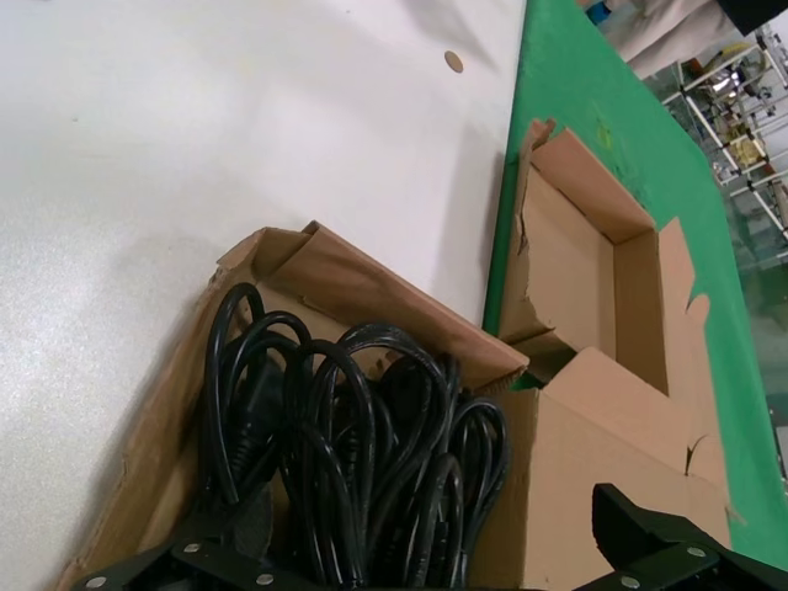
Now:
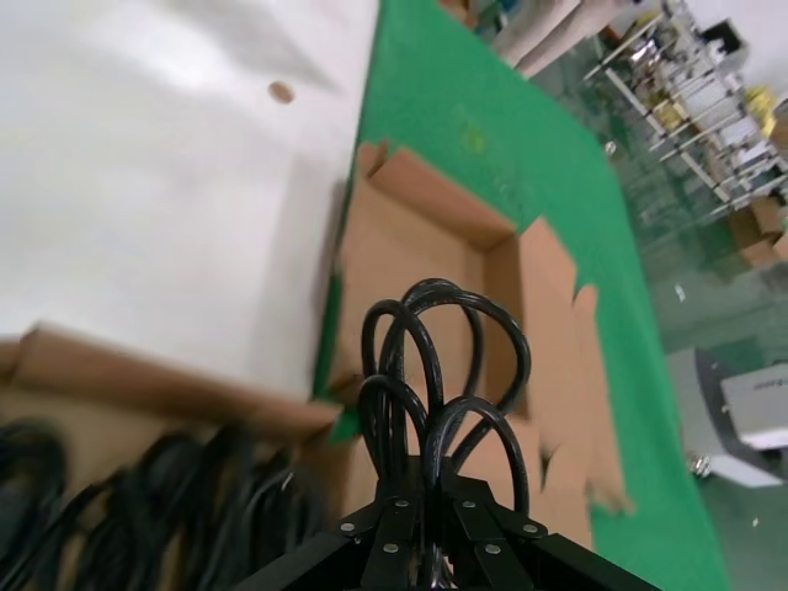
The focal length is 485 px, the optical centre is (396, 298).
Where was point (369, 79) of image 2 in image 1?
[522, 62]
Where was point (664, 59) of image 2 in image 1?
[746, 93]
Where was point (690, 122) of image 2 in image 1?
[767, 160]
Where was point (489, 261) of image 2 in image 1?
[618, 254]
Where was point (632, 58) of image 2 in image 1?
[713, 88]
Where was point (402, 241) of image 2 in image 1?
[550, 220]
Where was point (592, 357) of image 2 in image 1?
[702, 366]
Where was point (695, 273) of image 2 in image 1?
[752, 316]
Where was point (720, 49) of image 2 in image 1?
out of view
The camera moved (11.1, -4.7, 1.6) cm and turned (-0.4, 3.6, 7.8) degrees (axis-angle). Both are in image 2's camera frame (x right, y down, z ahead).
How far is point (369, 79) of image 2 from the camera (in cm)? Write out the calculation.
Match in image 1: (522, 62)
Lens distortion: small
With the camera's turn undone = (522, 62) rotated by (0.4, -3.6, -7.8) degrees = (458, 48)
Shift in x = 458 - 369 = 89 px
Pixels from centre = 458 - 396 = 62 px
Depth = (focal length · move right - pixels from centre · move ahead) / shift = (485 · 11.1 - 62 · 1.6) / 89 = (5383.5 - 99.2) / 89 = 5284.3 / 89 = 59.4 cm
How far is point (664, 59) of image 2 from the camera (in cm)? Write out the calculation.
Match in image 1: (746, 93)
Lens distortion: small
With the camera's turn undone = (746, 93) rotated by (0.4, -3.6, -7.8) degrees = (673, 55)
Shift in x = 673 - 664 = 9 px, too small to triangulate
Estimated depth ≈ 425.9 cm
